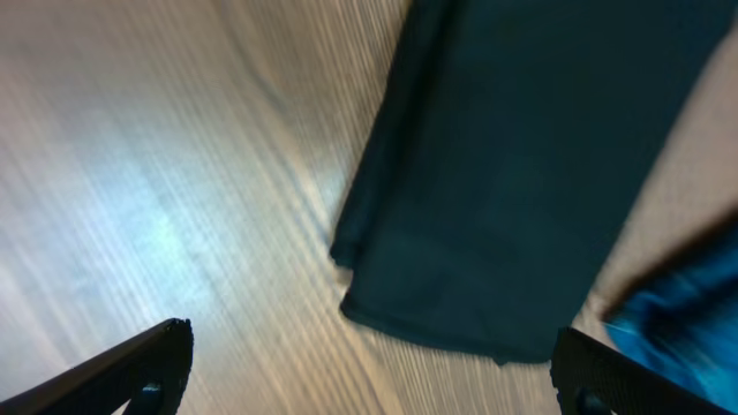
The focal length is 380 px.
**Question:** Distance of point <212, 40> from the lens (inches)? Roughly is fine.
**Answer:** 8

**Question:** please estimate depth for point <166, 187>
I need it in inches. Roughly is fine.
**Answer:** 8

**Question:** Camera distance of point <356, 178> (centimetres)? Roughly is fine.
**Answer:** 21

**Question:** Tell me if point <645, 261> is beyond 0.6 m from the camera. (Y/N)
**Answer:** N

